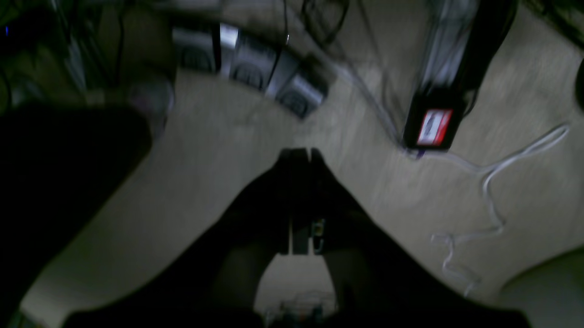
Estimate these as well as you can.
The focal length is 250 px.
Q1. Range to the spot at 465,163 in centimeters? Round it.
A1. 63

